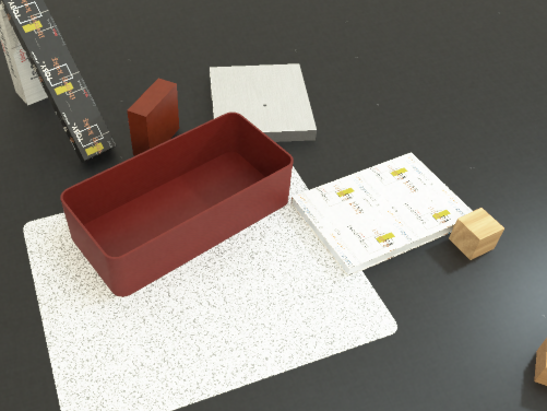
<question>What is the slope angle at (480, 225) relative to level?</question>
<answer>0°</answer>
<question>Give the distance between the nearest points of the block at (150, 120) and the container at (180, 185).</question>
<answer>4.5 cm</answer>
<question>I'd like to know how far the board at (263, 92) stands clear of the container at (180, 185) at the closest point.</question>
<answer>1.7 cm</answer>
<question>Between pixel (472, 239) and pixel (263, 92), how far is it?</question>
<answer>35.2 cm</answer>
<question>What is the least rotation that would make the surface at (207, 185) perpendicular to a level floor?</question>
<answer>90°</answer>
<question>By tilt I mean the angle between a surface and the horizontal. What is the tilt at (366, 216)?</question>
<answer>0°</answer>
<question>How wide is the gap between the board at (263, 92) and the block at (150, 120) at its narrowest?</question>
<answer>4.8 cm</answer>
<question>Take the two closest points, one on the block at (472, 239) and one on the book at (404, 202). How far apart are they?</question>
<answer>0.5 cm</answer>
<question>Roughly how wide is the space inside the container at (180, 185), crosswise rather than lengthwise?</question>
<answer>11.5 cm</answer>
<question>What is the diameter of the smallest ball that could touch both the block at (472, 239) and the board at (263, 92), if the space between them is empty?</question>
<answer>22.0 cm</answer>
